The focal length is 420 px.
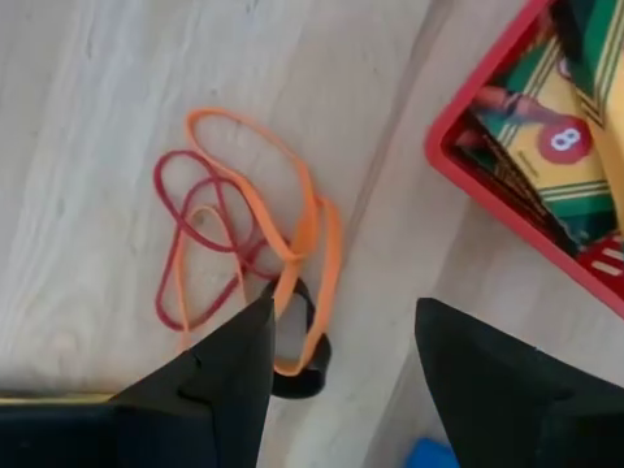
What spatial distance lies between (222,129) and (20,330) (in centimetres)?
13.1

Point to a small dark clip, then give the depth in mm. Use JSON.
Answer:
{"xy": [299, 381], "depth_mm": 183}

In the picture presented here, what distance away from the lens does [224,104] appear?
0.578 feet

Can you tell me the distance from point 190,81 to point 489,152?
4.86 inches

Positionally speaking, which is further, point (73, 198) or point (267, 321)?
point (73, 198)

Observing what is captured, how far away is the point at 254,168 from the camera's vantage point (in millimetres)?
180

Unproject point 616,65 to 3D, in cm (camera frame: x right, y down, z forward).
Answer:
(9.8, -5.4, 13.5)

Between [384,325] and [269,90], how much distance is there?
11.5 cm

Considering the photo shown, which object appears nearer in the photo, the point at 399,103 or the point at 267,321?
the point at 267,321

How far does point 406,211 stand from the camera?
0.604 feet

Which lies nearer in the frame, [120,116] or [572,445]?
[572,445]

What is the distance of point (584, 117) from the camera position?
5.68 inches

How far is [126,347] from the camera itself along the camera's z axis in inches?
7.54

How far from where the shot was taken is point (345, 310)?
19.1 cm

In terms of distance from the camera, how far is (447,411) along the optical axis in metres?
0.088

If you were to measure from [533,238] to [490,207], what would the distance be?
17 millimetres

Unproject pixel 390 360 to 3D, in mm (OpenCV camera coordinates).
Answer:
(36, 59, 195)

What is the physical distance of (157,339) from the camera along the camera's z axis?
191mm

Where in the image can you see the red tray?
(501, 195)
